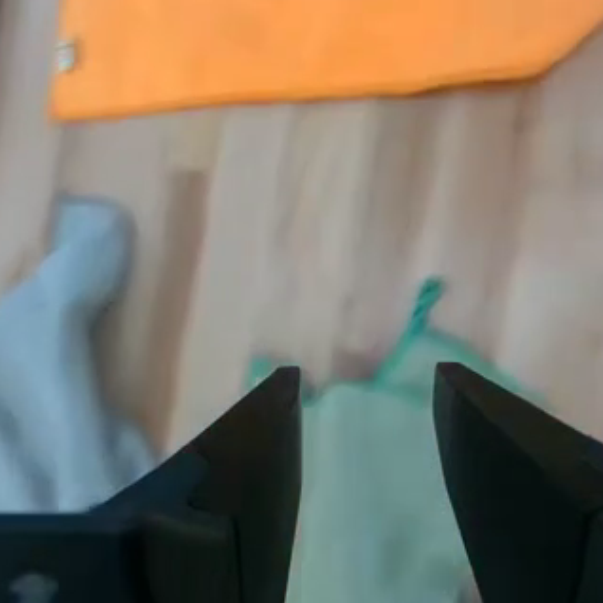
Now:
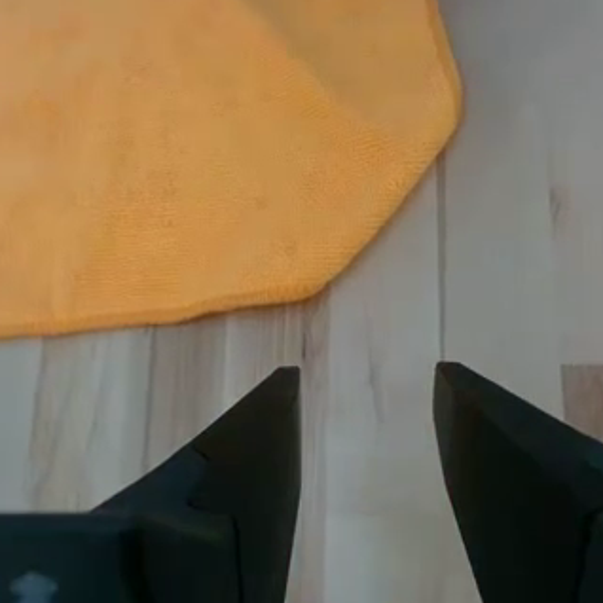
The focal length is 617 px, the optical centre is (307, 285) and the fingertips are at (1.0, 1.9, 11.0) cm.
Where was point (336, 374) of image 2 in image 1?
[543, 149]
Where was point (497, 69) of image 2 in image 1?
out of view
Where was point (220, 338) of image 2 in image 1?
[445, 111]
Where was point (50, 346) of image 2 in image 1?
[300, 110]
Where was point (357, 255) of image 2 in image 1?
[586, 37]
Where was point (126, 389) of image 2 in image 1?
[359, 150]
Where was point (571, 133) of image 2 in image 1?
out of view
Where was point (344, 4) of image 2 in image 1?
out of view
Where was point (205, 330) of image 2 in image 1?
[432, 104]
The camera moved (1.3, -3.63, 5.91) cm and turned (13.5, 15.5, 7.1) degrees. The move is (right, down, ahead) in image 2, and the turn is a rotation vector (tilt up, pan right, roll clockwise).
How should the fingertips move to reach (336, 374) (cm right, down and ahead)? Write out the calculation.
Same point in image 1: (543, 149)
Lens distortion: small
With the camera's turn undone = (543, 149) rotated by (-13.5, -15.5, -7.1) degrees = (354, 285)
Shift in y = 285 - 374 = -89 px
Pixels from centre = 285 - 285 = 0 px
Depth = (focal length · move down - pixels from centre · move ahead) / shift = (617 · (-3.63) - 0 · 5.91) / (-89) = (-2239.71 - 0) / (-89) = -2239.71 / (-89) = 25.2 cm
Right of the camera = (x - centre x) · depth / focal length = (336 - 307) · 25.2 / 617 = 1.2 cm
Down from the camera = (y - centre y) · depth / focal length = (374 - 285) · 25.2 / 617 = 3.6 cm
Offset = (right, down, depth) - fingertips = (1.2, 3.6, 25.2) - (1.0, 1.9, 11.0) = (0.2, 1.7, 14.2) cm
Between the fingers? no
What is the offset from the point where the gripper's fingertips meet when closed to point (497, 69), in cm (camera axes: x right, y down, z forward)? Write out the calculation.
Same point in image 1: out of view, so can't triangulate
Depth ≈ 25.9 cm
Right of the camera = (x - centre x) · depth / focal length = (497 - 307) · 25.9 / 617 = 8.0 cm
Down from the camera = (y - centre y) · depth / focal length = (69 - 285) · 25.9 / 617 = -9.1 cm
Offset = (right, down, depth) - fingertips = (8.0, -9.1, 25.9) - (1.0, 1.9, 11.0) = (7.0, -11.0, 14.9) cm
Between the fingers? no
